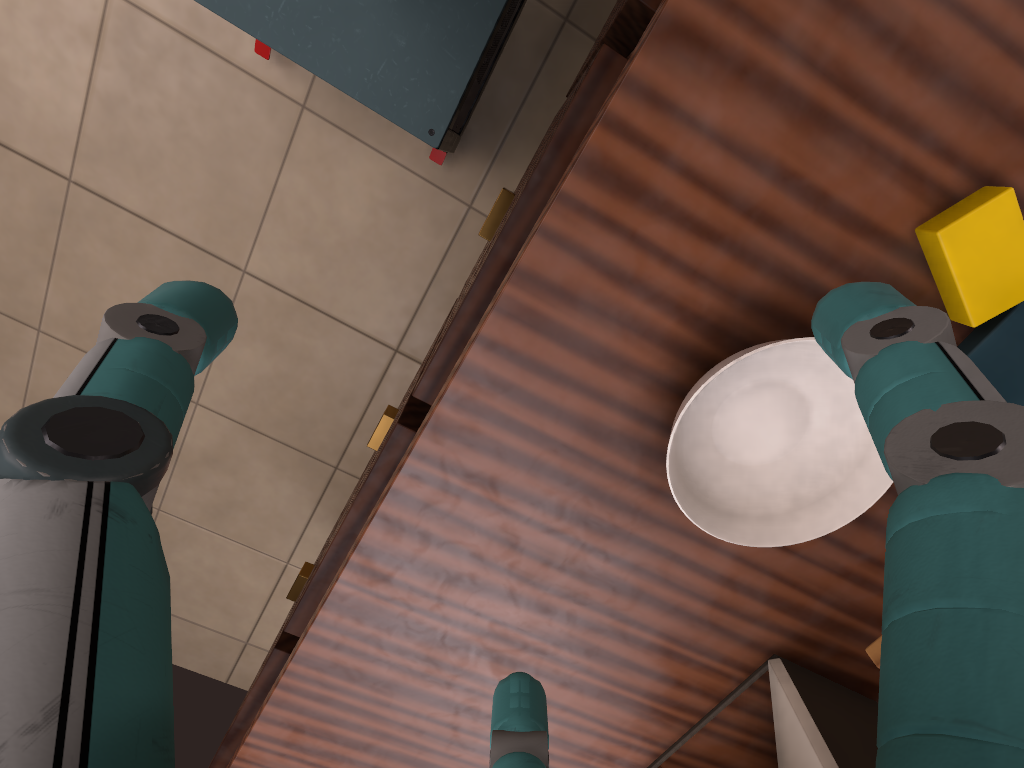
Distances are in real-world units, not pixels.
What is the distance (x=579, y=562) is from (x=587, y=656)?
13.0cm

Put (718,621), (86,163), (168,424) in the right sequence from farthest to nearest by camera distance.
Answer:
1. (86,163)
2. (718,621)
3. (168,424)

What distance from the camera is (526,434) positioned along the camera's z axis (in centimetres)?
42.8

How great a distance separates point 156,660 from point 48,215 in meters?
1.62

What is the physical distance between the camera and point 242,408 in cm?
139.4

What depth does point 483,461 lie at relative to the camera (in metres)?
0.44

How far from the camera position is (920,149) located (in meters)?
0.34

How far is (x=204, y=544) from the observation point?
5.202ft

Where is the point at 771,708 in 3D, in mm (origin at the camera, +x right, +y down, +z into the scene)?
(293, 367, 563)

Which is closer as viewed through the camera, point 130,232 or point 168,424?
point 168,424

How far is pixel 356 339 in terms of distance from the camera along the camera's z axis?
1.31 meters

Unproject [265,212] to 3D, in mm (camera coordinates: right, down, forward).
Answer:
(-588, -409, 1189)

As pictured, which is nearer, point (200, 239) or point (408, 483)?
point (408, 483)

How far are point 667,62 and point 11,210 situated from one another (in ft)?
5.18

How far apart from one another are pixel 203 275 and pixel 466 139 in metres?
0.74

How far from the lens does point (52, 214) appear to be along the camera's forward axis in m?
1.20

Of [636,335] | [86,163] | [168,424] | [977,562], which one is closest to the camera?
[977,562]

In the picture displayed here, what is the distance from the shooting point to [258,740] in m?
0.59

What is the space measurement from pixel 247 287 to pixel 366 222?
35.7 centimetres

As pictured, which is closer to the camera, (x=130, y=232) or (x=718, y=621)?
(x=718, y=621)

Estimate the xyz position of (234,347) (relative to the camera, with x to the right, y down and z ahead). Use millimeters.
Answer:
(-738, -97, 1323)

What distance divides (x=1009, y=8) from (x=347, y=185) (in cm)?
112.4

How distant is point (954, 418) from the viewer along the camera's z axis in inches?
3.25
